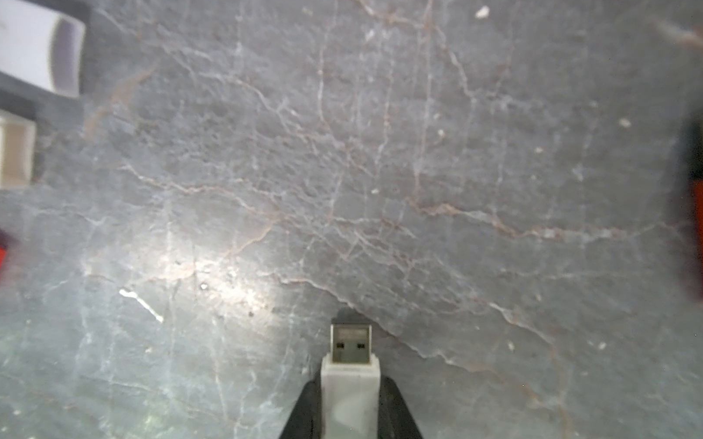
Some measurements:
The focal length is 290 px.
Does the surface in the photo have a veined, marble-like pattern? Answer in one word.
Yes
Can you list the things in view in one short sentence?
There is a white USB plug between dark gripper fingers, a grey marble-patterned surface, two whitish objects at the left edge, and bits of red objects at both sides.
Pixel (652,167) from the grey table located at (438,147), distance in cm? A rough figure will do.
Around 6 centimeters.
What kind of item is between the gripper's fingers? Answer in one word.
USB
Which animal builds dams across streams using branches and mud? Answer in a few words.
The beaver
